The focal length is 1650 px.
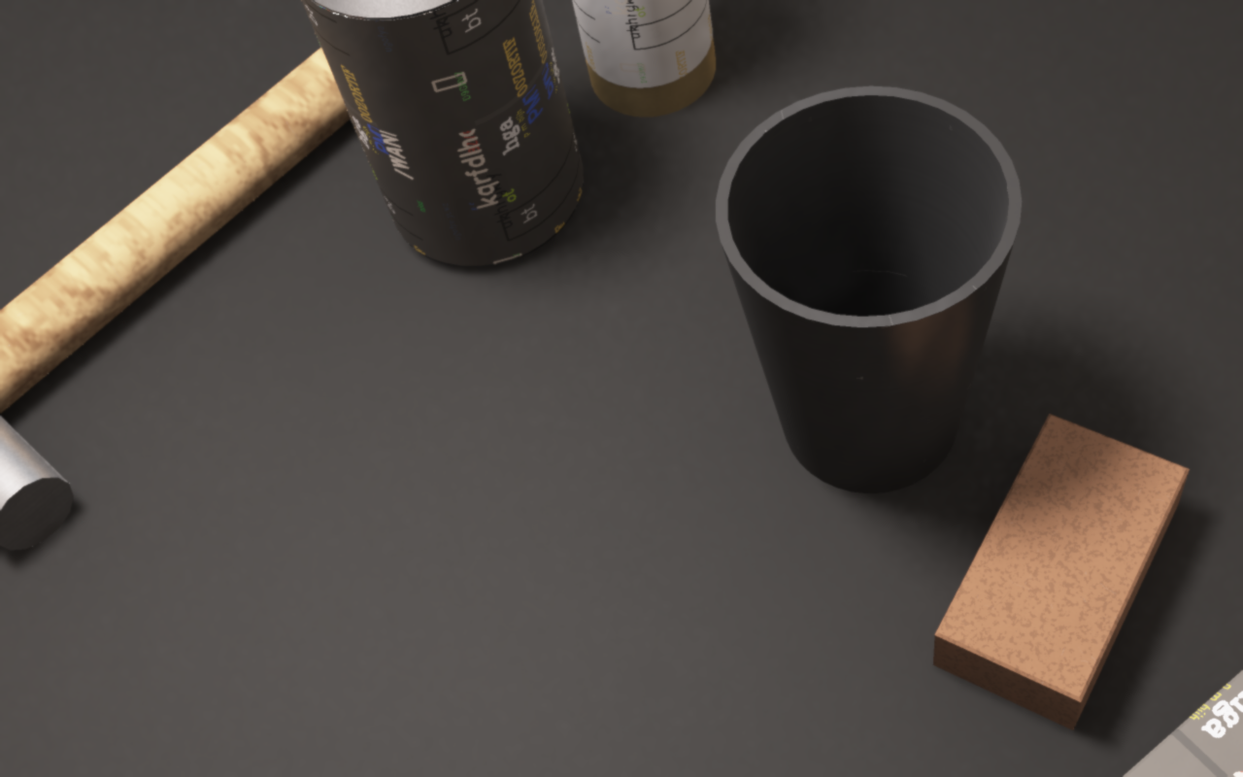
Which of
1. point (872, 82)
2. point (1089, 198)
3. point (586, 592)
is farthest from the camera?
point (872, 82)

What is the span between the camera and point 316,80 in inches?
22.07

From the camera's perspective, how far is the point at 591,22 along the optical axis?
1.753ft

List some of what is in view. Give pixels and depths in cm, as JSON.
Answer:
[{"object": "box", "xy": [1058, 570], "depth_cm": 43.4}]

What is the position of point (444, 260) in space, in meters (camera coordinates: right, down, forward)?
(-0.058, -0.041, 0.536)

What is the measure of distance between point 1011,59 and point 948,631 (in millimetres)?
220

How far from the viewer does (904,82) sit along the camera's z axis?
557 mm

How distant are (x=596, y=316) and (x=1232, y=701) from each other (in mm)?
222

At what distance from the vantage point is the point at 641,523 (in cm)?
48.3

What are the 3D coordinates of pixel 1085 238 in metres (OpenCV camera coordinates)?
(0.144, -0.047, 0.514)

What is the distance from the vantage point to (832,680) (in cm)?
45.0

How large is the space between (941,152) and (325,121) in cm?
23.1

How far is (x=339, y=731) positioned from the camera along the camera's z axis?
0.462m

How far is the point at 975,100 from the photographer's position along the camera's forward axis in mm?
549

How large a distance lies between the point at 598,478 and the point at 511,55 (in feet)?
0.414

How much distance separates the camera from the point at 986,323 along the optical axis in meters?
0.417

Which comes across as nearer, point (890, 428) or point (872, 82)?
point (890, 428)
